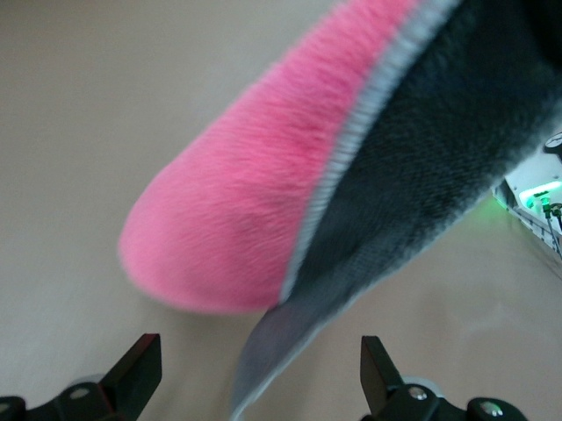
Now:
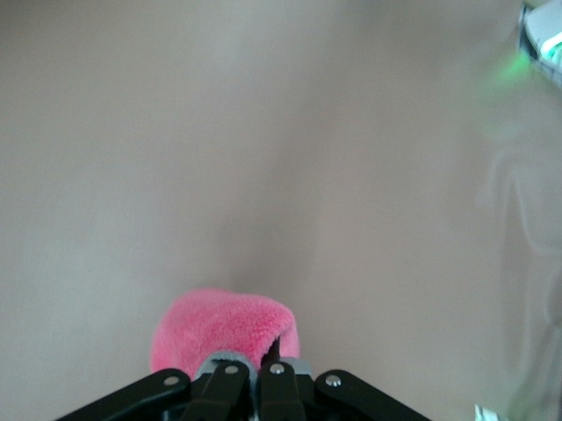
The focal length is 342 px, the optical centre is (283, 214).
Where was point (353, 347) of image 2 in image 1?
out of view
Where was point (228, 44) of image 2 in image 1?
[98, 185]
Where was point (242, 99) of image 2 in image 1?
[94, 270]
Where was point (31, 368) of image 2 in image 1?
out of view
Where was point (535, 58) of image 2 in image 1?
[511, 208]
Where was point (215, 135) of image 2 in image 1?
[24, 333]
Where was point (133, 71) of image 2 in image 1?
out of view
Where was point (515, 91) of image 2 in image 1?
[489, 249]
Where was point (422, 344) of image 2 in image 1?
out of view
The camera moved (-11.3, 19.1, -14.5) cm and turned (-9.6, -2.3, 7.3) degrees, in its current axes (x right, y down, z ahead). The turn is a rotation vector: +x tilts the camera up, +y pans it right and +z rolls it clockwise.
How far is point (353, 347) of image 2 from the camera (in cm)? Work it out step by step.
Match in image 1: out of view, so can't triangulate
Depth by eye: about 46.4 cm
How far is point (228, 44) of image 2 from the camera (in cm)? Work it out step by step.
Match in image 1: (98, 185)
Lens distortion: small
Without the rotation = (98, 185) rotated by (9.6, 2.3, -7.3) degrees = (106, 151)
Shift in x = 106 - 228 = -122 px
Pixels from centre = 106 - 283 = -177 px
Depth = (focal length * move right - pixels from centre * move ahead) / shift = (342 * (-11.3) - (-177) * (-14.5)) / (-122) = (-3864.6 - 2566.5) / (-122) = -6431.1 / (-122) = 52.7 cm
